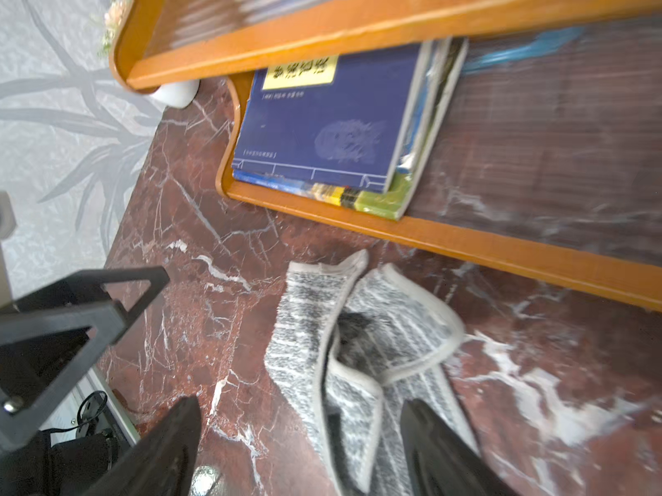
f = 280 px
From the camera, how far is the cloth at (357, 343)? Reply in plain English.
Measured from the camera, the cloth at (357, 343) is 22cm away.
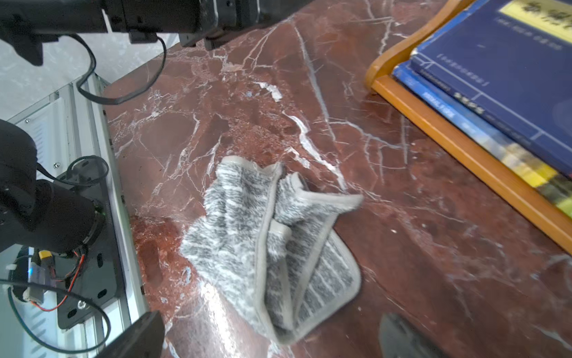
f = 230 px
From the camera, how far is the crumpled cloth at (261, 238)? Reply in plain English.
Measured from the camera, the crumpled cloth at (261, 238) is 19cm away.
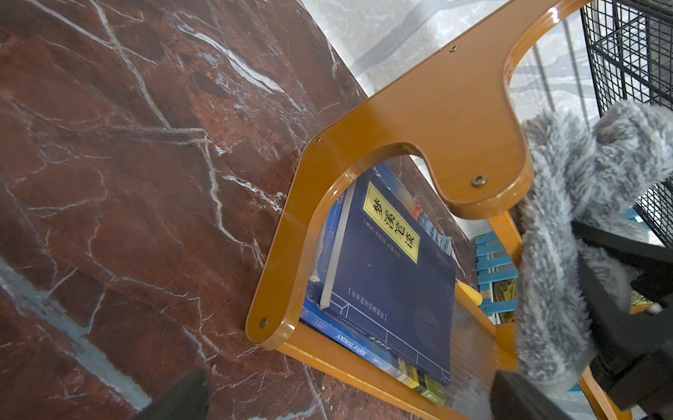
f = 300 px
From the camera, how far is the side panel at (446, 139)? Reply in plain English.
Measured from the camera, the side panel at (446, 139) is 16cm away.
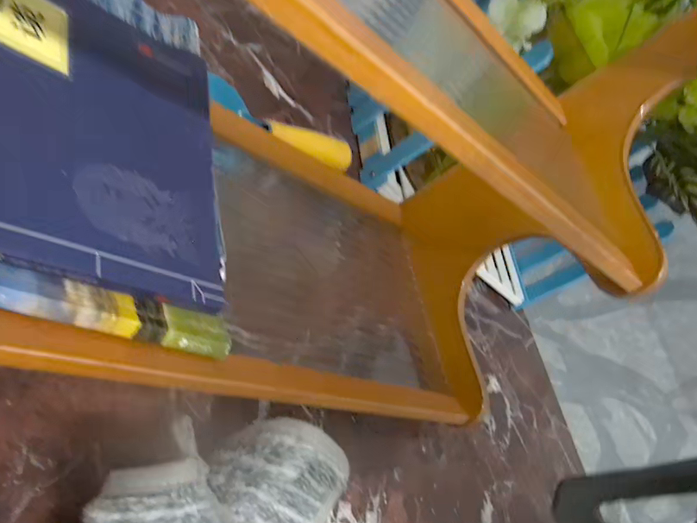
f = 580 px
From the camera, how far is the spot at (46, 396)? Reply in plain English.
Measured from the camera, the spot at (46, 396) is 21cm away.
